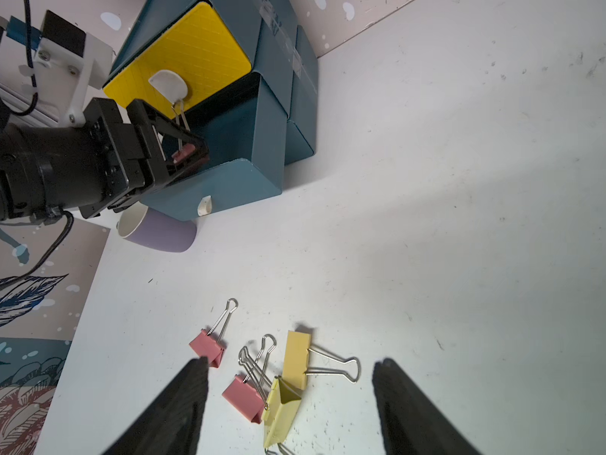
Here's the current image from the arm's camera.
So how far away from us is the spot at column 152, row 410 in this picture? Report lengths in cm.
=> 6.7 centimeters.
What's the camera depth reading for the spot at column 163, row 267? Report lengths in cm.
=> 47.6 centimeters.
Say the depth of the spot at column 240, row 412. Report lengths in cm.
=> 28.1 centimeters.
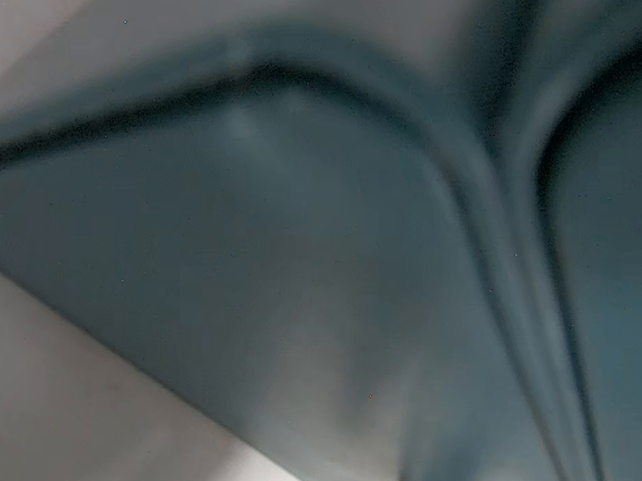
So how far away from us is the spot at column 192, row 430 in this picture? Report lengths in cm.
=> 9.8 centimeters.
What's the camera depth reading for the spot at column 59, row 446? Report lengths in cm.
=> 7.8 centimeters.
Say the depth of the spot at column 129, row 415. Report lengths in cm.
=> 8.7 centimeters.
